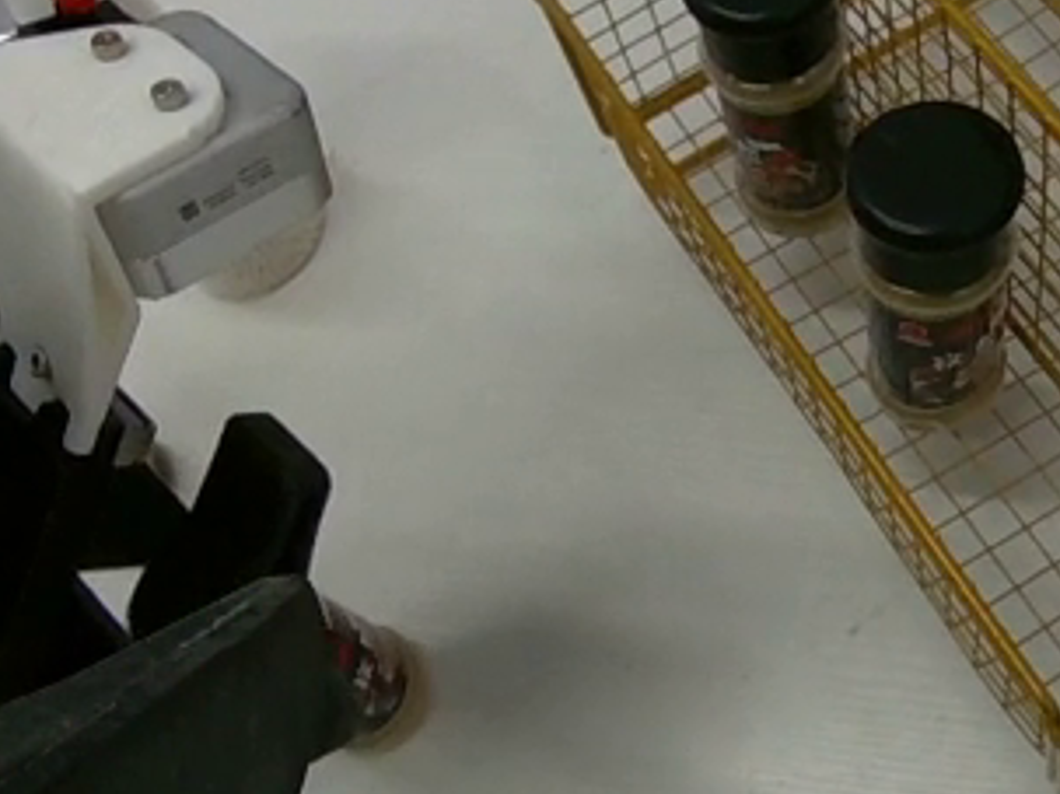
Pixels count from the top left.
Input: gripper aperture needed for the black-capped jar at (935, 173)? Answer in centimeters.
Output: 3.4
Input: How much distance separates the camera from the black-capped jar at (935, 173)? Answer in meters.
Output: 0.309
